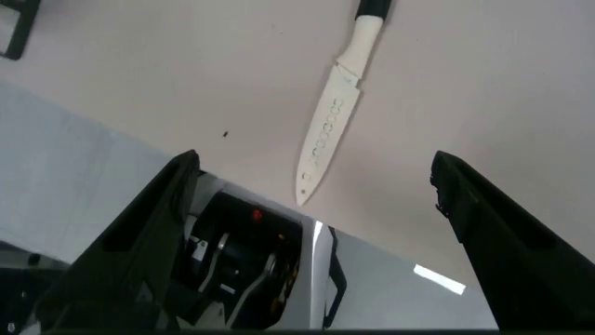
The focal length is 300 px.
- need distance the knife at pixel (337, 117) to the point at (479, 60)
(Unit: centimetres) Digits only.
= 11.4
